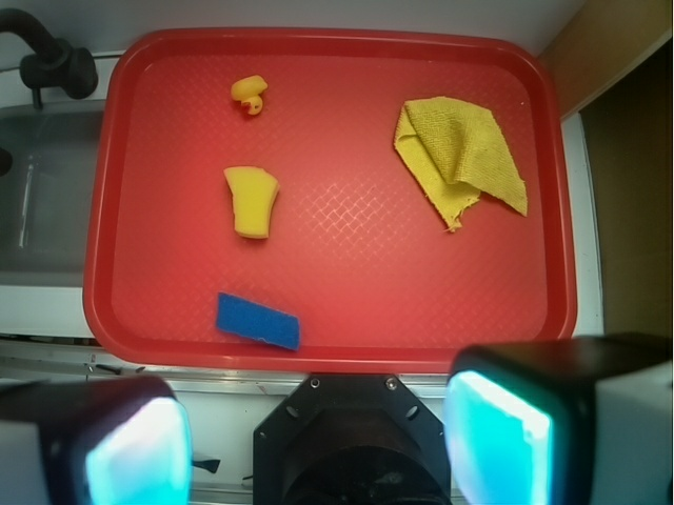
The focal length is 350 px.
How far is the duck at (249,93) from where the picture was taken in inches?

Somewhere near 11.8 in.

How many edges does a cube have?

Twelve

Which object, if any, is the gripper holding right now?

Nothing

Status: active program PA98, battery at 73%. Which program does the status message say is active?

The active program is PA98.

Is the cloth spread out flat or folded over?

Folded over

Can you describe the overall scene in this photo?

A red tray sits beside a sink, seen from above, with a few small items spread out on it. There is a small yellow duck, a yellow sponge-like piece, a blue rectangular block and a yellow cloth. The dark gripper with two glowing blue-green fingertips is visible along the bottom edge.

